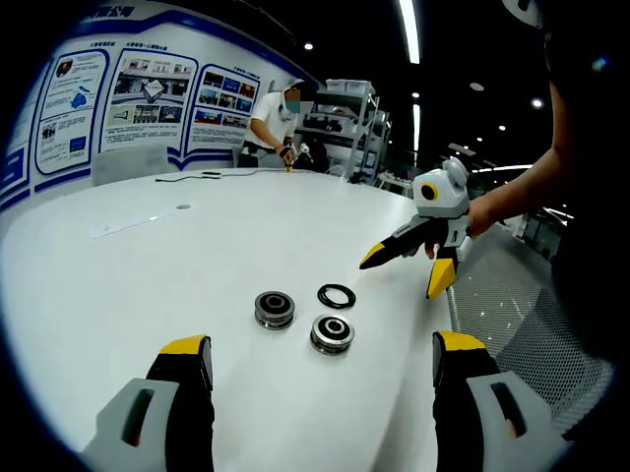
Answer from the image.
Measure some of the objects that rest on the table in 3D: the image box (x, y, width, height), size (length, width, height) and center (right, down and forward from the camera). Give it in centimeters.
1. silver metal bearing: [310, 315, 44, 40], [3.9, 3.7, 2.1], [1.6, 9.7, 18.6] cm
2. silver metal bearing: [254, 291, 41, 39], [3.9, 3.7, 2.1], [-4.2, 7.7, 20.2] cm

